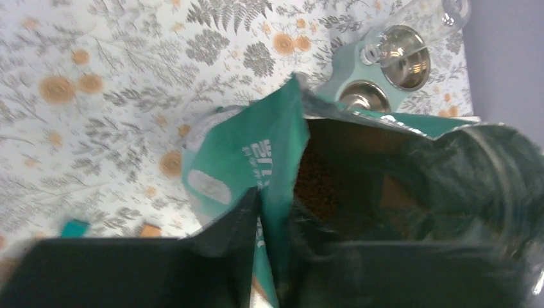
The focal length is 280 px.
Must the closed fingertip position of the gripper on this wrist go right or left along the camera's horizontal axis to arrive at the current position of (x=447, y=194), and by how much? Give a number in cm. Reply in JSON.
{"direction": "right", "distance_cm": 10.9}

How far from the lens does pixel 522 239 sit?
0.436 feet

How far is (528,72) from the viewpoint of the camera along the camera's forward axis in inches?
24.08

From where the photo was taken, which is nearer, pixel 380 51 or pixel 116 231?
pixel 116 231

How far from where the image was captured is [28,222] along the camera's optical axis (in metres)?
0.36

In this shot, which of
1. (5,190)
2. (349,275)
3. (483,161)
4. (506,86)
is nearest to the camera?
(349,275)

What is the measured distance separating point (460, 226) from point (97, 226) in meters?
0.43

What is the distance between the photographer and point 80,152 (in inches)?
15.05

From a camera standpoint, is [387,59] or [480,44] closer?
[387,59]

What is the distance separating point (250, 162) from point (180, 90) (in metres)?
0.34

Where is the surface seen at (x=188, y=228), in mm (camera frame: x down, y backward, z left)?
(113, -433, 134)

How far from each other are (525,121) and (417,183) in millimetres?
664

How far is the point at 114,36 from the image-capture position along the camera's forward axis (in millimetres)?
402

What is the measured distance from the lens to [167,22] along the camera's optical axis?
43.0cm

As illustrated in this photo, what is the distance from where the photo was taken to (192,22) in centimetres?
44.4

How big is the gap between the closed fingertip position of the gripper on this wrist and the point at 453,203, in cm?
11.4

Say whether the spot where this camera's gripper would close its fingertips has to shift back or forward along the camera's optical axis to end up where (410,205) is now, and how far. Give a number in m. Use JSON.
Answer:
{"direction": "forward", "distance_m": 0.052}

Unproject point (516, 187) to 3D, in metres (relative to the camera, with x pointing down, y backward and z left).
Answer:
(0.014, -0.129, -0.115)

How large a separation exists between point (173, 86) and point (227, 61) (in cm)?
9.9

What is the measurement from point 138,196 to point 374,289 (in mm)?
436

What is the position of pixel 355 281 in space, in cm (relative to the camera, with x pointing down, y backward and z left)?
(1.4, -3.1, -0.9)

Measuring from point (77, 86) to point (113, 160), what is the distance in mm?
113

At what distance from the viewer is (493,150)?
0.13 metres

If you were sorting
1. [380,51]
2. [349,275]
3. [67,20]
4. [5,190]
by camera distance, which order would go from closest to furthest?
[349,275] < [5,190] < [67,20] < [380,51]

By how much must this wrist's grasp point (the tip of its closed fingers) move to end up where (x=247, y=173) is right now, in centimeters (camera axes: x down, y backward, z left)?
(-1.0, -0.3, 1.2)

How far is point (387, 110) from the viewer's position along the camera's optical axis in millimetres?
524

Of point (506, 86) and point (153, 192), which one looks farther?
point (506, 86)
